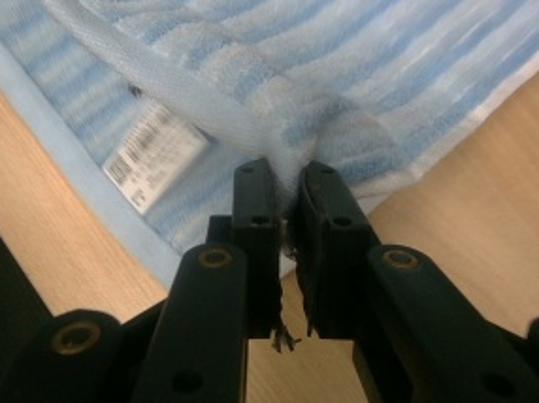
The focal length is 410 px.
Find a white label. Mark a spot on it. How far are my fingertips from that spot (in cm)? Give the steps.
Where the fingertips would meet: at (274, 200), depth ≈ 11.2 cm
White label: at (155, 153), depth ≈ 16.5 cm
Forward = object depth - fingertip depth = 16.5 - 11.2 = 5.3 cm
Right of the fingertips ≈ -4.4 cm
Down from the fingertips ≈ -1.6 cm
Straight-line distance = sqrt(forward^2 + right^2 + down^2) = sqrt(5.3^2 + (-4.4)^2 + (-1.6)^2) = 7.1 cm
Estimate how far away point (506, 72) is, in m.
0.17
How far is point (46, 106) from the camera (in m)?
0.17
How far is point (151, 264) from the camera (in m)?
0.16
